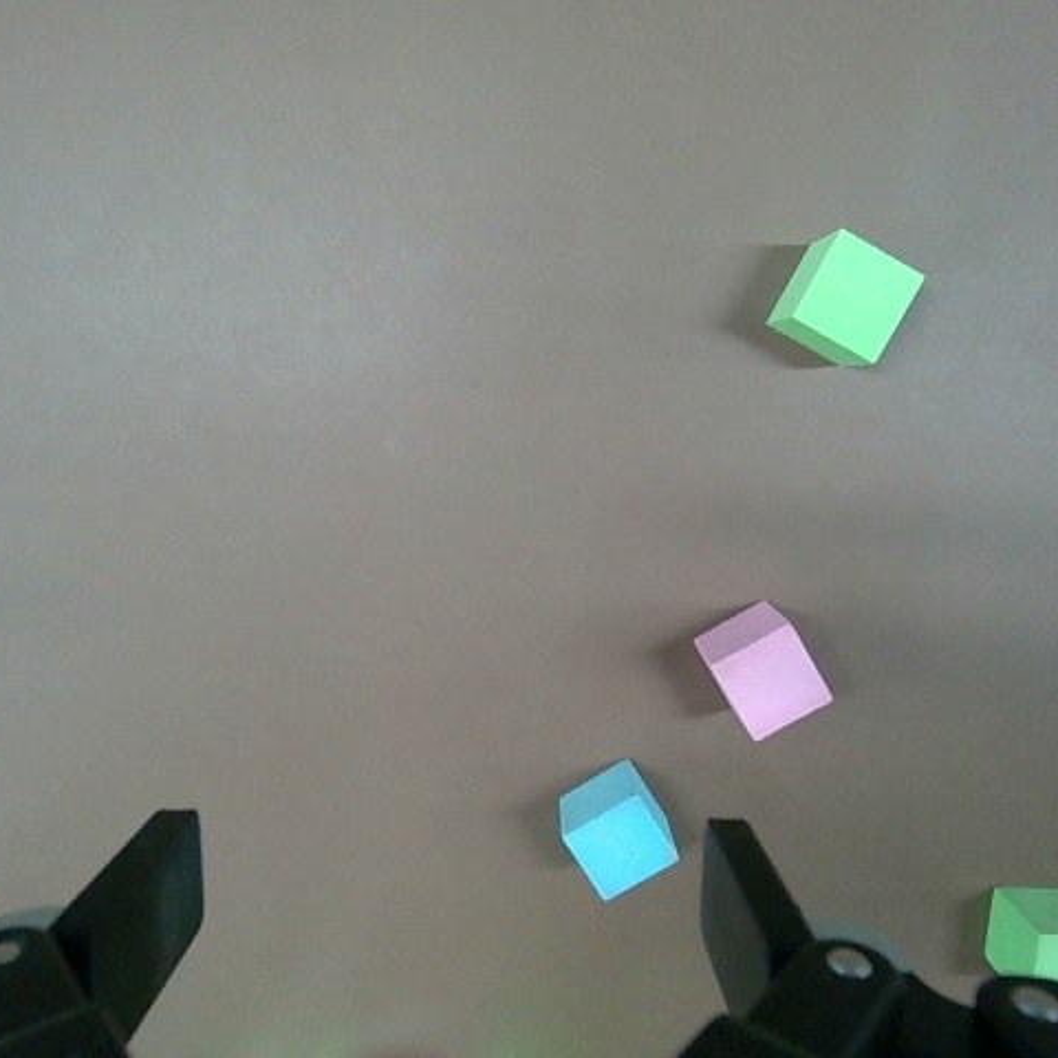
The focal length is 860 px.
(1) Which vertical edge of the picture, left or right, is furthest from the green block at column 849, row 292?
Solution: left
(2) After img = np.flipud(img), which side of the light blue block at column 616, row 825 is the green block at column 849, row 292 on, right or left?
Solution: right
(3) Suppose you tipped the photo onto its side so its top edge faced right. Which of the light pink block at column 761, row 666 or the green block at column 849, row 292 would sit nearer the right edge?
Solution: the green block
